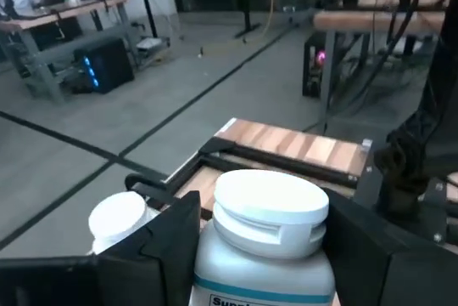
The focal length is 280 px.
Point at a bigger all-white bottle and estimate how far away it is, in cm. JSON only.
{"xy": [270, 204], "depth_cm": 8.2}
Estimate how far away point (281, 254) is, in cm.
8.2
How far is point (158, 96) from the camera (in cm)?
281.9
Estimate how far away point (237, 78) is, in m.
2.920
